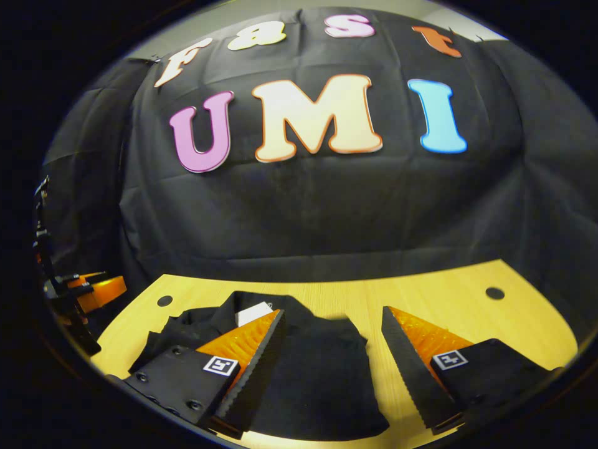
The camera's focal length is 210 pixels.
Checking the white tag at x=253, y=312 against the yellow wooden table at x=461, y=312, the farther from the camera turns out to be the white tag.
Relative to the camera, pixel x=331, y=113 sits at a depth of 52 cm.
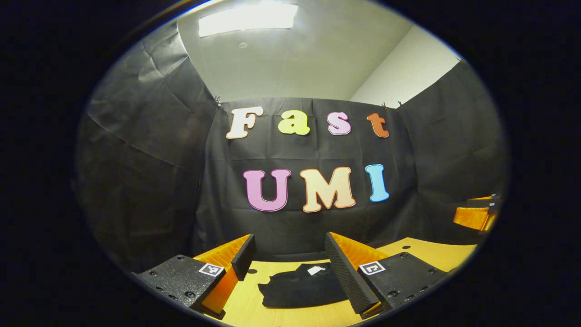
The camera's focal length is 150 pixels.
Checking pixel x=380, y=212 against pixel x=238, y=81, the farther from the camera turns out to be pixel x=238, y=81.
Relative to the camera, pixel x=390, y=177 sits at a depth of 80 cm.
